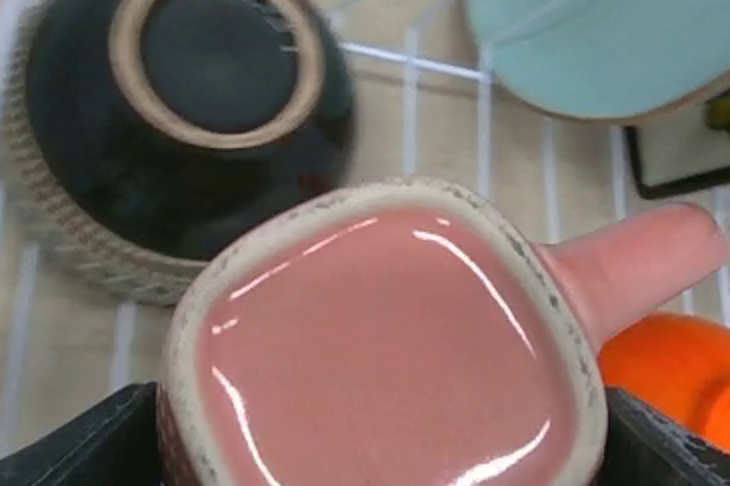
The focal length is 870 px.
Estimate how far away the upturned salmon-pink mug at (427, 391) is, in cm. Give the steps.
Physical size ≈ 5.6 cm
Edges: (204, 272), (590, 479)
Size in pixels = sqrt((590 - 204)^2 + (479 - 272)^2) = 438 px
Depth = focal length * physical size / size in pixels = 870 * 5.6 / 438 = 11.1 cm
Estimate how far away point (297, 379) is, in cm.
10.7
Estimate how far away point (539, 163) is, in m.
0.361
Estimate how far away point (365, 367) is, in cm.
10.8
